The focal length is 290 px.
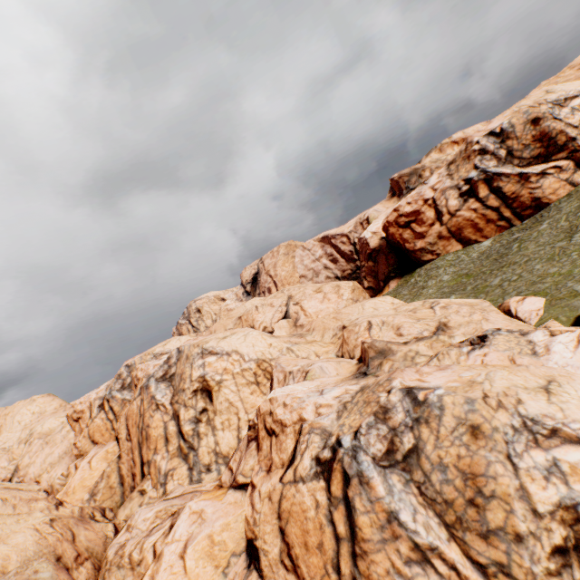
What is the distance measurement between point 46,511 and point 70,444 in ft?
103

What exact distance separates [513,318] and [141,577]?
27.6 m

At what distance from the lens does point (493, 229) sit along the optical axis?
131 ft

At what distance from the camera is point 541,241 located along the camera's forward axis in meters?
29.3

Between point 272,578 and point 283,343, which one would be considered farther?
point 283,343

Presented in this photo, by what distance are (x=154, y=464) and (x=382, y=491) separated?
25.6 m

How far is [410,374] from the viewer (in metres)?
11.5

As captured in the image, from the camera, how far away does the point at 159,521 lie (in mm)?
17812

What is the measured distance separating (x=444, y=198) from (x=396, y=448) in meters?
43.6

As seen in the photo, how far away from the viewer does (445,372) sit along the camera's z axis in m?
11.2

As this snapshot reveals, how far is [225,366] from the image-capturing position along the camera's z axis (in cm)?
2831

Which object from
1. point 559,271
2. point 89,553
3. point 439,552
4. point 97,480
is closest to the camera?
point 439,552

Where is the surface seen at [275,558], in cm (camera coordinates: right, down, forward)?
(-52, 992, 1071)

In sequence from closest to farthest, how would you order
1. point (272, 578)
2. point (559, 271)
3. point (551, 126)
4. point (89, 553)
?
point (272, 578) < point (89, 553) < point (559, 271) < point (551, 126)

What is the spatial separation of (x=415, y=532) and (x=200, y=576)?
11.3 meters

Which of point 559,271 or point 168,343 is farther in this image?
point 168,343

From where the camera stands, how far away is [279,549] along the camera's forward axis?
10.7 meters

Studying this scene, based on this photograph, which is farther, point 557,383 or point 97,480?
point 97,480

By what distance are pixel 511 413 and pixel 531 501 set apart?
6.77 ft

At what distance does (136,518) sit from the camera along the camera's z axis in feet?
61.3

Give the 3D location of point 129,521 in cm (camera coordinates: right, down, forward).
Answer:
(-1051, 1513, 1895)

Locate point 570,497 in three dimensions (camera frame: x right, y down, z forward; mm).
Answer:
(6657, 4936, 6883)

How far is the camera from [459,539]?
24.6ft
